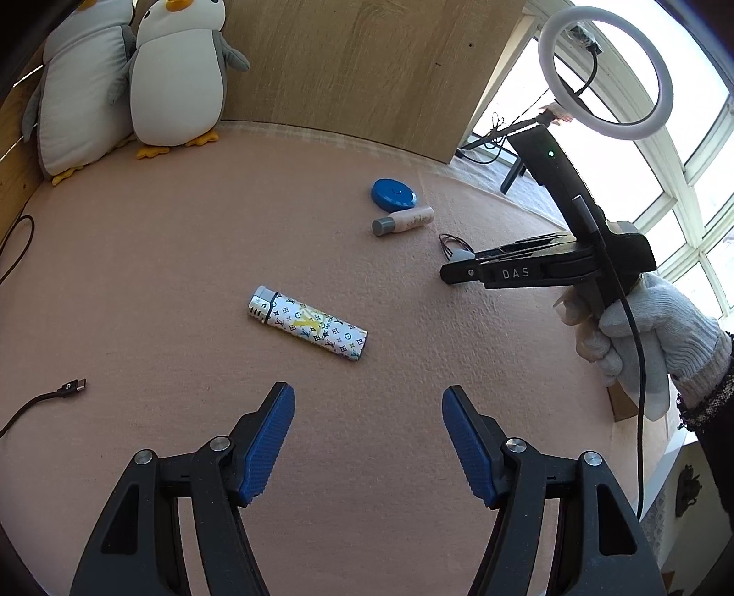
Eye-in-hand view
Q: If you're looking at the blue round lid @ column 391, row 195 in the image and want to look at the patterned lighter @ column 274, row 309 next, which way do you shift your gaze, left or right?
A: left
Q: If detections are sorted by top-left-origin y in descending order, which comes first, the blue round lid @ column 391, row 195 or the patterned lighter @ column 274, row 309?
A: the patterned lighter
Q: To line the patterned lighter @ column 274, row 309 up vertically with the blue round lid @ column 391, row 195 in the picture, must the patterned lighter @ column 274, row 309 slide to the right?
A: yes
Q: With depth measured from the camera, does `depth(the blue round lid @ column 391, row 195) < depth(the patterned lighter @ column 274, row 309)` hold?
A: no
